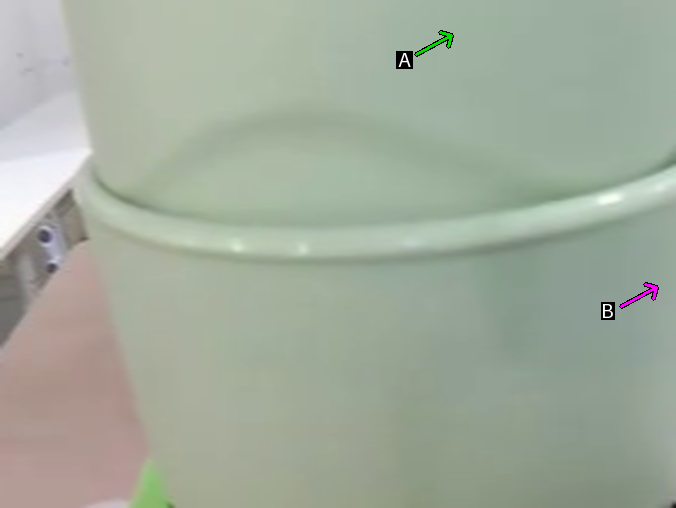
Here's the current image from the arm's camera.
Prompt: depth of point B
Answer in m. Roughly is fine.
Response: ~0.08 m.

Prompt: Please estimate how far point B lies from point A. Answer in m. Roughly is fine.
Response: ~0.04 m.

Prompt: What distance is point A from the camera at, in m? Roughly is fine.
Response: ~0.07 m.

